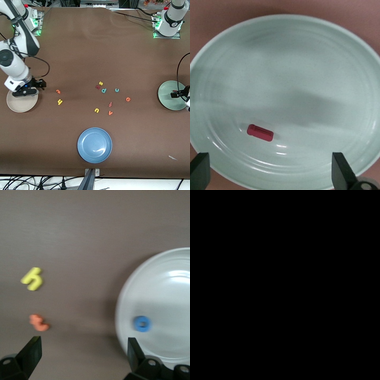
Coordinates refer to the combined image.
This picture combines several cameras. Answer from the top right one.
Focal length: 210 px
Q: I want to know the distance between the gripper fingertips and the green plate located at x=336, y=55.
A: 103 millimetres
